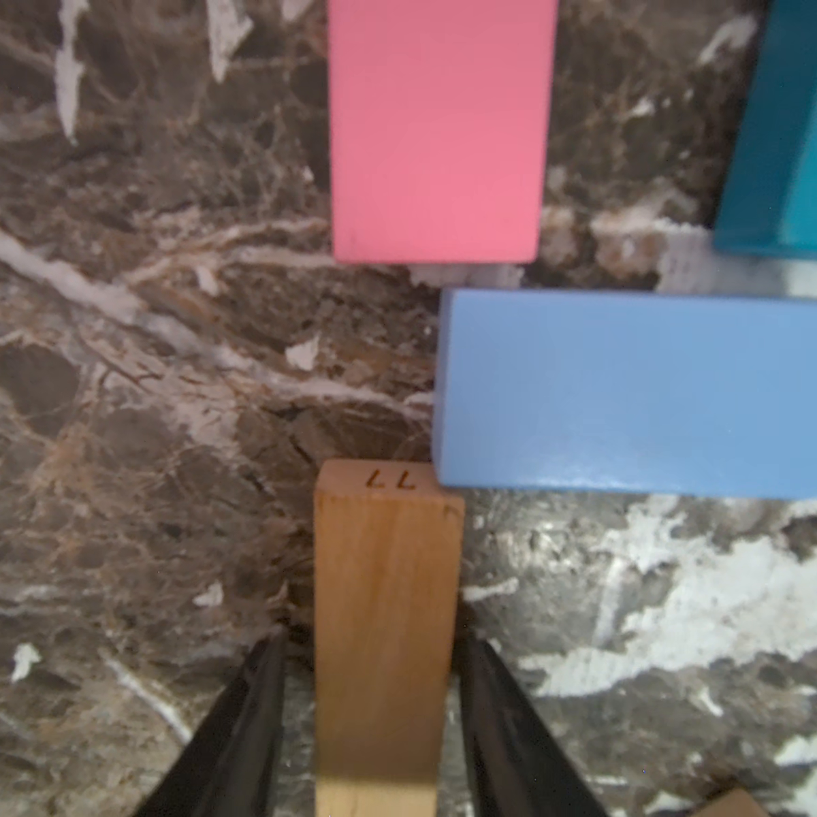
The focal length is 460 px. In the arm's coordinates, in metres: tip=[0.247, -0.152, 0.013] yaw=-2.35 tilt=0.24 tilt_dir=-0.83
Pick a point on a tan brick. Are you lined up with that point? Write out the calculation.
Tan brick: pixel (387, 637)
Where the gripper would land: (372, 665)
Gap right in the picture ≈ 0.003 m
Gap up in the picture ≈ 0.016 m
Picture right, in the arm's axes = (cos(yaw), sin(yaw)) = (cos(-2.35), sin(-2.35)) = (-0.703, -0.711)
Picture up, in the arm's axes = (-sin(yaw), cos(yaw)) = (0.711, -0.703)
Move = gap right × picture right + gap up × picture up = 0.003 × (-0.703, -0.711) + 0.016 × (0.711, -0.703) = (0.009, -0.013) m
New position = tip + move = (0.247, -0.152) + (0.009, -0.013) = (0.256, -0.165) m
Distance to move = √(0.009² + (-0.013)²) = 0.016 m
Lined up (within 0.02 m)? 0.016 < 0.02, so yes
